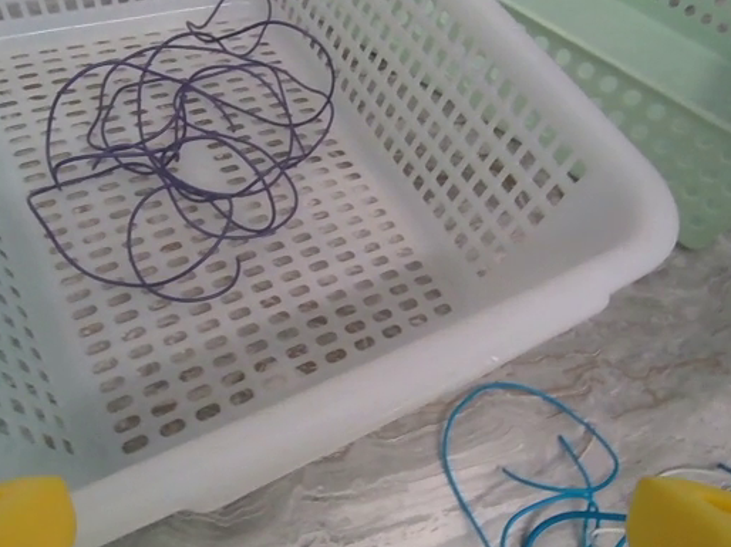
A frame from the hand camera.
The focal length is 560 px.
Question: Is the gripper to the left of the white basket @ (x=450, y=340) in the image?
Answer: Yes.

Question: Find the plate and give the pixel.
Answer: Plate not found.

